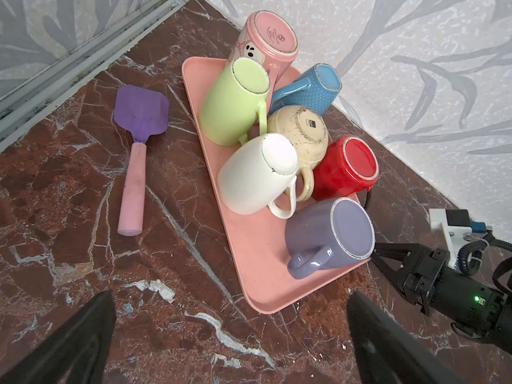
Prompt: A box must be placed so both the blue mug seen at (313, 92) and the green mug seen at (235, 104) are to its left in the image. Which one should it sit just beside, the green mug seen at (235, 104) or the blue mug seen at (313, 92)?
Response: the blue mug

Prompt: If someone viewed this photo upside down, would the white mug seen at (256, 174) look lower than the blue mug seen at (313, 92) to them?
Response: no

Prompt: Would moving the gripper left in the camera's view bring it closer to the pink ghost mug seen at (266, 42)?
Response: no

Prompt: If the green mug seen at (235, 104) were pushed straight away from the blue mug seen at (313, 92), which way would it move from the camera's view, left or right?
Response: left

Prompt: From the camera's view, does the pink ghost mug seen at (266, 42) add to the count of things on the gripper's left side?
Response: no

